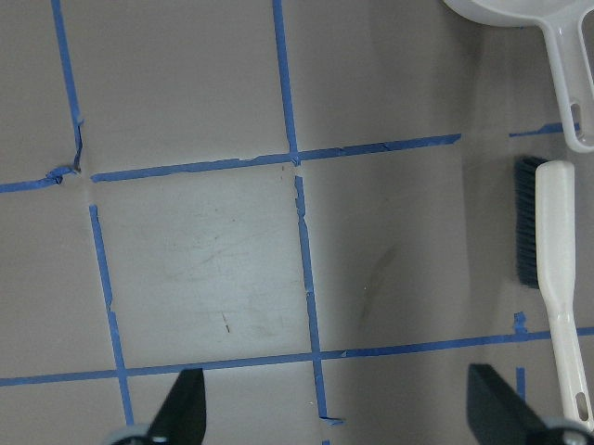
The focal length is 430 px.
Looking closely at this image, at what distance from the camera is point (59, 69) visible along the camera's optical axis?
18.72 inches

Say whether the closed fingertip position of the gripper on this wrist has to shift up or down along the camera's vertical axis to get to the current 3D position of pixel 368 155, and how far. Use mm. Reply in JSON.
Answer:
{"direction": "up", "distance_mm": 134}

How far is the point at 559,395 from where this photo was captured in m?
0.516

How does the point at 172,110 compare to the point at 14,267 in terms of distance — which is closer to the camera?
the point at 172,110

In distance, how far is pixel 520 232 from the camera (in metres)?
0.488

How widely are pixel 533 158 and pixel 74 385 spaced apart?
60.5 centimetres

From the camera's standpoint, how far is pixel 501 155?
477 millimetres

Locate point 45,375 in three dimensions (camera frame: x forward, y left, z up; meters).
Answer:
(0.531, 0.315, -0.187)

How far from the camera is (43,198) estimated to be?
498 mm

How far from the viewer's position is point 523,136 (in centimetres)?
47.4

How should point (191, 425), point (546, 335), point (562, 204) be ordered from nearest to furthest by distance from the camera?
point (191, 425) → point (562, 204) → point (546, 335)

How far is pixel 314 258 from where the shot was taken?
499 millimetres

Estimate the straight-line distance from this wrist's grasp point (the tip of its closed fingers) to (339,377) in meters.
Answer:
0.384

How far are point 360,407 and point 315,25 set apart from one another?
1.462 ft

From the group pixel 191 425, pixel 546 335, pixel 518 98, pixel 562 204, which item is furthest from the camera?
pixel 546 335

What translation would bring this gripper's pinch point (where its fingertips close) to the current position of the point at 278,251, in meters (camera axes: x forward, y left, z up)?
(0.339, 0.036, 0.025)

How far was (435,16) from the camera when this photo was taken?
1.496 feet

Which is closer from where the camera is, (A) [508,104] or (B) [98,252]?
(A) [508,104]

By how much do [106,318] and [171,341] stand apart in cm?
8.3

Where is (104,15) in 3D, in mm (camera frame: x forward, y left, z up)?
(466, 212, 227)

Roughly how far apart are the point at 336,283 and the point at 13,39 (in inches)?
17.79

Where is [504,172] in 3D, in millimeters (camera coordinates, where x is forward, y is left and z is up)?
(480, -228, 57)

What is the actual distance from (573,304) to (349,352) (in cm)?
26.6

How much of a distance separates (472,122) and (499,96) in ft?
0.128

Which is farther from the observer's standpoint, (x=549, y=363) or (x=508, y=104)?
(x=549, y=363)

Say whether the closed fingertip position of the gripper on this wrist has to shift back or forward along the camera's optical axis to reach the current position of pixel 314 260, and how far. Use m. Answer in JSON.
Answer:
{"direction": "forward", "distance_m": 0.340}

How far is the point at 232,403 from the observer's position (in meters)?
0.529
